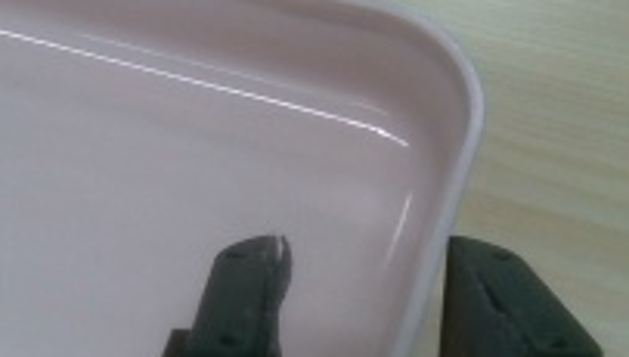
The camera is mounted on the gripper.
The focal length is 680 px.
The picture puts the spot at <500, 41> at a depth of 24.6 cm.
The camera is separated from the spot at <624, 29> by 24.3 cm.
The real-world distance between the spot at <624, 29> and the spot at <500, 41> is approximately 4.3 cm.
